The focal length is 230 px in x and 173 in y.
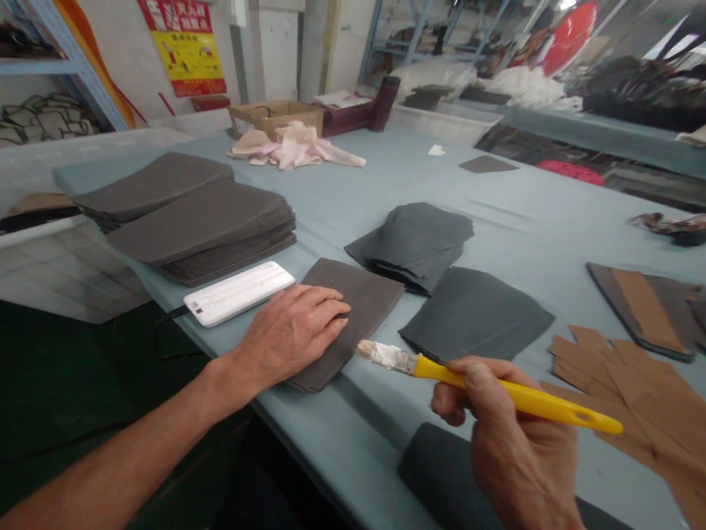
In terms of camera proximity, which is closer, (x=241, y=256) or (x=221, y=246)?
(x=221, y=246)

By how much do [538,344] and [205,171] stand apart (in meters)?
0.622

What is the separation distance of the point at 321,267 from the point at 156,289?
26.0cm

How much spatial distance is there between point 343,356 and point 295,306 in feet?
0.316

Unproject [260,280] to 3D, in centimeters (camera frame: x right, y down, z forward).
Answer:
(-13.5, 3.0, 32.3)

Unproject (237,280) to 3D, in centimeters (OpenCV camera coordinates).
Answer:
(-16.7, 2.9, 31.4)

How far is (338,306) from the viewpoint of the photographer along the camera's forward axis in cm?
25.7

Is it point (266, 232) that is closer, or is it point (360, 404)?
point (360, 404)

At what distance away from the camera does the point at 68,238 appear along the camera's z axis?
56.1 cm

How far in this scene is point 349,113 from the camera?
91.6 centimetres

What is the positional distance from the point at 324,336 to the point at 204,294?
183 millimetres

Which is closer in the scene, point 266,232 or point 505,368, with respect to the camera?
point 505,368

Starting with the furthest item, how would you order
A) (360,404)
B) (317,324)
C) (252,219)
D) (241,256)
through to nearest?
(241,256) → (252,219) → (360,404) → (317,324)

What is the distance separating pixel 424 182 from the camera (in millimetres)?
719

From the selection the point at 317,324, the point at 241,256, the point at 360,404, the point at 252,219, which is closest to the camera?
the point at 317,324

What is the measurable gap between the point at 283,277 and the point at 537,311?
40.8 centimetres

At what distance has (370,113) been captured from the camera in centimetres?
96.3

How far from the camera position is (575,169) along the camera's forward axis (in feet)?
5.683

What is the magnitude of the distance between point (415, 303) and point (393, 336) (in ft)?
0.283

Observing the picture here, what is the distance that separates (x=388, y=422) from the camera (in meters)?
0.262

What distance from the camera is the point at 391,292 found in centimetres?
33.9

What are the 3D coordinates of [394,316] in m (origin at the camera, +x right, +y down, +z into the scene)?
(0.059, 0.103, 0.360)

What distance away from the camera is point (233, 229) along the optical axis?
28.5 centimetres
